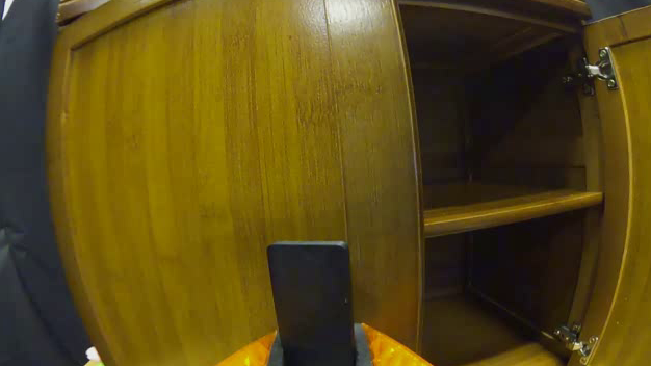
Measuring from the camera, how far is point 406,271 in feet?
0.482

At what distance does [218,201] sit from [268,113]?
59mm

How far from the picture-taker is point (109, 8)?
171 millimetres

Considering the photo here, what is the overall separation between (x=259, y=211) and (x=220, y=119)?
0.059 m

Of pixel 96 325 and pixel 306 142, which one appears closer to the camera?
pixel 306 142

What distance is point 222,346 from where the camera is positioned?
179 mm

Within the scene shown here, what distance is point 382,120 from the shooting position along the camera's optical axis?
5.68 inches

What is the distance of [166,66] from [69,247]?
180 mm

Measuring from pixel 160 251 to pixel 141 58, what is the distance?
0.454ft

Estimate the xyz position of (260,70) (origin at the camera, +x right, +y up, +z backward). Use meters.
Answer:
(-0.033, 0.066, -0.159)

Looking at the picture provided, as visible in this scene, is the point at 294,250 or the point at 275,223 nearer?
the point at 294,250

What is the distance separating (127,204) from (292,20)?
0.160m

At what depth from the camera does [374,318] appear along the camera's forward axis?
0.493 feet

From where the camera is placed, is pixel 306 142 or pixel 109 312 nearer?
pixel 306 142

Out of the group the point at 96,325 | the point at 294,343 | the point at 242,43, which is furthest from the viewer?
the point at 96,325

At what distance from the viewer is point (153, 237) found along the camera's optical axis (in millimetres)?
183

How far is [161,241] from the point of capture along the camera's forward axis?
0.182m

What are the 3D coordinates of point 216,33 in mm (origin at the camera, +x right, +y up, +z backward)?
(-60, 95, -162)

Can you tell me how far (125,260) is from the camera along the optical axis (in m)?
0.192

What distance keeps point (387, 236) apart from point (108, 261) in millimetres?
193

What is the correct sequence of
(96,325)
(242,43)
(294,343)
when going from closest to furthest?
(294,343), (242,43), (96,325)

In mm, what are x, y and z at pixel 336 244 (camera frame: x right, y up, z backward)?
(4, -27, -124)

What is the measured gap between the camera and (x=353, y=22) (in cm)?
14.3
